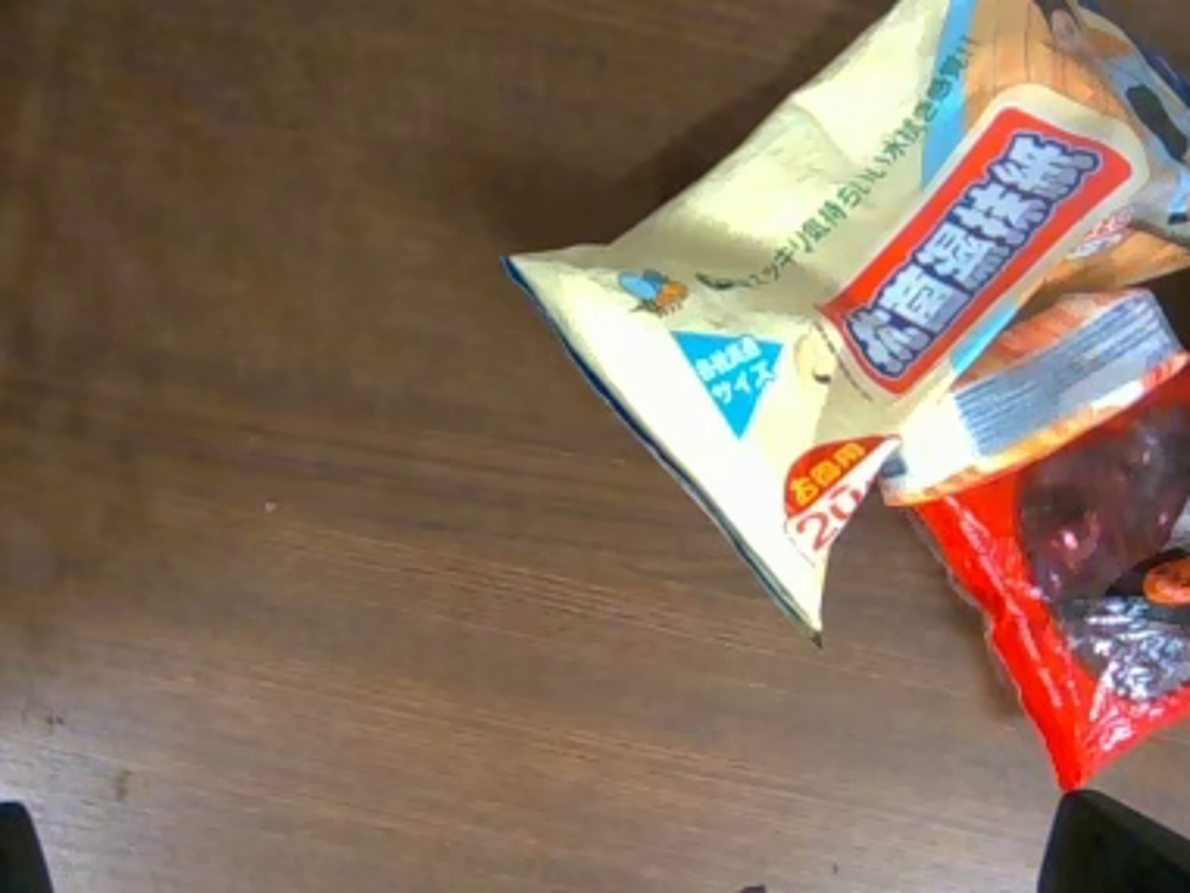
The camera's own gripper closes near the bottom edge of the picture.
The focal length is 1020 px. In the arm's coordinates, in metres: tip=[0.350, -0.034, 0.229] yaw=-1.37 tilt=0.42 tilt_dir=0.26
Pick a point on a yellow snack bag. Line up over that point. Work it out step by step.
Yellow snack bag: at (991, 170)
Where the gripper would land: (568, 577)
Offset right in the image ≈ 0.117 m
Offset up in the image ≈ 0.120 m
Image right, in the arm's axes = (cos(yaw), sin(yaw)) = (cos(-1.37), sin(-1.37)) = (0.199, -0.980)
Image up, in the arm's axes = (-sin(yaw), cos(yaw)) = (0.980, 0.199)
Move = offset right * image right + offset up * image up = 0.117 * (0.199, -0.980) + 0.120 * (0.980, 0.199) = (0.141, -0.091) m
Target = tip + move = (0.350, -0.034) + (0.141, -0.091) = (0.491, -0.125) m
Length of the move = sqrt(0.141^2 + (-0.091)^2) = 0.168 m
Lined up to begin with (within 0.02 m)? 0.168 >= 0.02, so no
